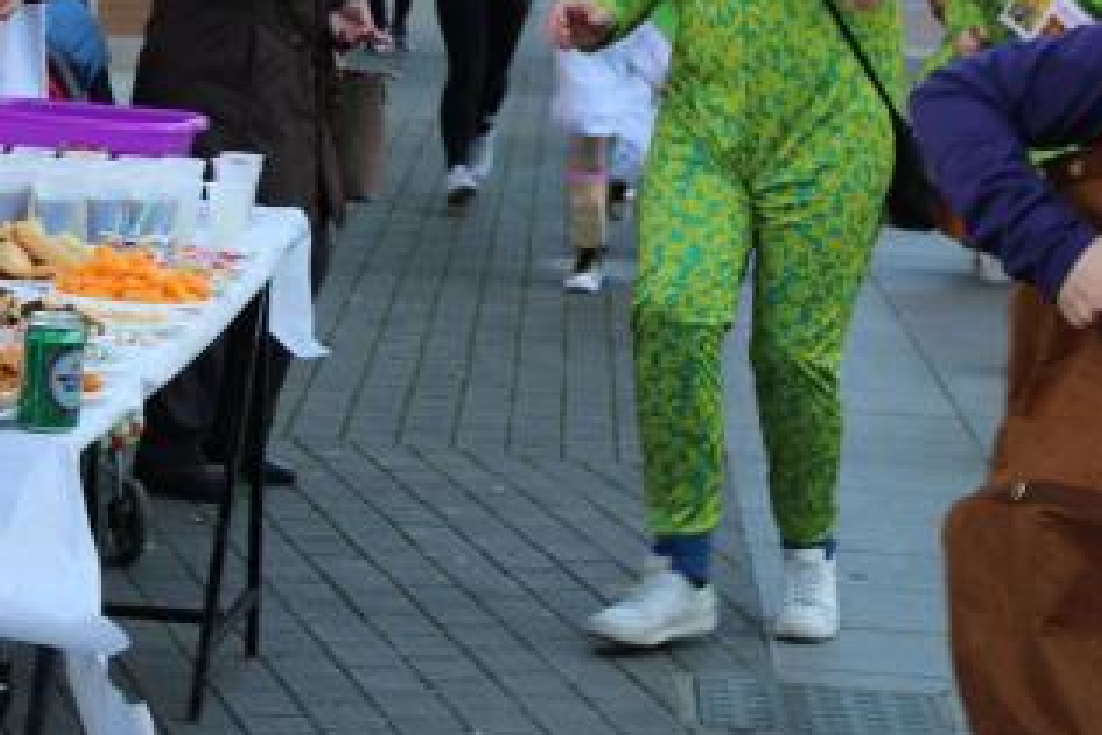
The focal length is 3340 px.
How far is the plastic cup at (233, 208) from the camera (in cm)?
614.8
